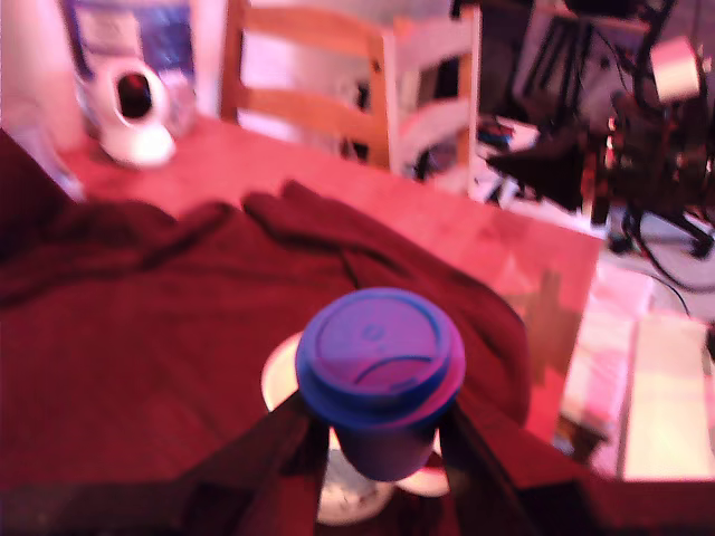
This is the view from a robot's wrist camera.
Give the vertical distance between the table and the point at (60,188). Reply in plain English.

It's 0.059 meters up.

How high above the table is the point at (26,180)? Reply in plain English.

It's 0.077 meters up.

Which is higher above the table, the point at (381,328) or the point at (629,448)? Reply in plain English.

It's the point at (381,328).

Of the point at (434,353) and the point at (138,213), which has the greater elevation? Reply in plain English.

The point at (434,353) is higher.

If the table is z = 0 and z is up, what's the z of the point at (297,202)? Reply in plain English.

It's 0.023 meters up.

